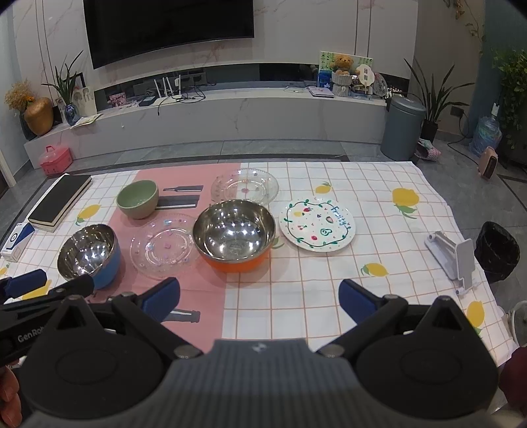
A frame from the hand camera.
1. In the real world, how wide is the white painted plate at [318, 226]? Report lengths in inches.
It's about 6 in across.
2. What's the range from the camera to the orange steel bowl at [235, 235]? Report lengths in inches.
Its depth is about 16 in.
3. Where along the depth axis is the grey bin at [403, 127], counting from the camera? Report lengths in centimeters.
About 126 cm.
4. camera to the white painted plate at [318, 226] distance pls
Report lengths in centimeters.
Around 46 cm.
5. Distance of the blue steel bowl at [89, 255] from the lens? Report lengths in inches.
Somewhere near 15 in.
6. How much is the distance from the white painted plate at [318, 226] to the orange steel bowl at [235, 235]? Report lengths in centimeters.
Roughly 16 cm.
